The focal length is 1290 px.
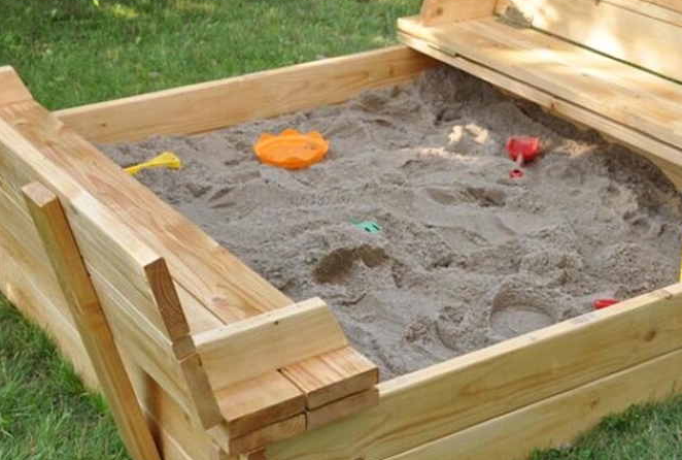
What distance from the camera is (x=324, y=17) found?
21.1ft

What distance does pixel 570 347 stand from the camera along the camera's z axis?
3.01 m

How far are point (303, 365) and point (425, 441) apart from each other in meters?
0.37

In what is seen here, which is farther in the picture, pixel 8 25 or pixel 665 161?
pixel 8 25

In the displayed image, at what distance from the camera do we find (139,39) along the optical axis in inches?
241

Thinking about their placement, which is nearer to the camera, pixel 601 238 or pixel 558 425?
pixel 558 425

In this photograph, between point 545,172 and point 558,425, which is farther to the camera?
point 545,172

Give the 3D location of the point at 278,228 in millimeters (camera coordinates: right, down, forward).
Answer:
(-185, -5, 3850)

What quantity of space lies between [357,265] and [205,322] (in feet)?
2.79

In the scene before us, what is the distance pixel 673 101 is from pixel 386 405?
1.84m

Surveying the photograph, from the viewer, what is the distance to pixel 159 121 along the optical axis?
4591 millimetres

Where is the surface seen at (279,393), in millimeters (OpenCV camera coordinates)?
(-122, 328, 2604)

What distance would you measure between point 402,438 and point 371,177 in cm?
155

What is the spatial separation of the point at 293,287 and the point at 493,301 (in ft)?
1.82

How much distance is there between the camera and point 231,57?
5847 millimetres

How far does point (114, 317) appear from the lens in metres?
2.76

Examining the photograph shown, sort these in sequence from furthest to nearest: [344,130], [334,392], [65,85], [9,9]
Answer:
[9,9] → [65,85] → [344,130] → [334,392]

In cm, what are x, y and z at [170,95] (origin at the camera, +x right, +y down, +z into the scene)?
(-60, -48, 460)

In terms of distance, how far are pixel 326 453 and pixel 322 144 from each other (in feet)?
6.26

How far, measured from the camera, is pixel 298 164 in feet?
14.4

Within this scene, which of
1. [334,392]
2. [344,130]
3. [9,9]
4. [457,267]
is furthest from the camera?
[9,9]

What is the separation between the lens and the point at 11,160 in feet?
9.09

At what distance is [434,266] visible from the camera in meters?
3.70
